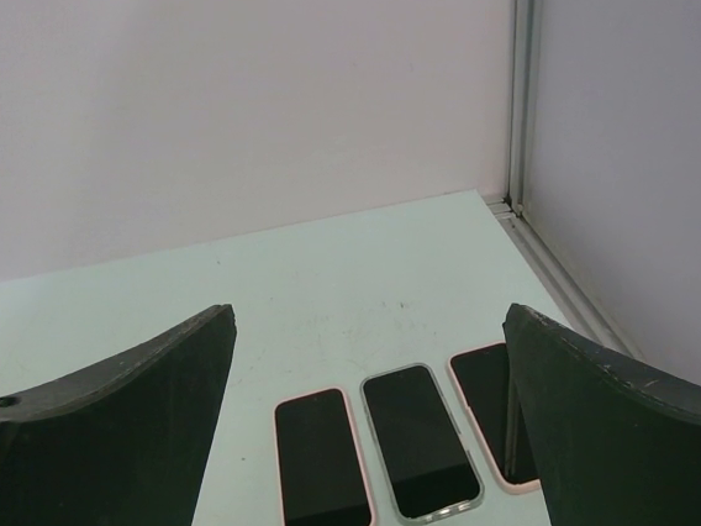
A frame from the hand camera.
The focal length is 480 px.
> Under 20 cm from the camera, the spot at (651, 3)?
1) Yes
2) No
2)
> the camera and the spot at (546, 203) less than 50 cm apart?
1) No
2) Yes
1)
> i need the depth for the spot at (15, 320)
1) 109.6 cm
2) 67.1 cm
2)
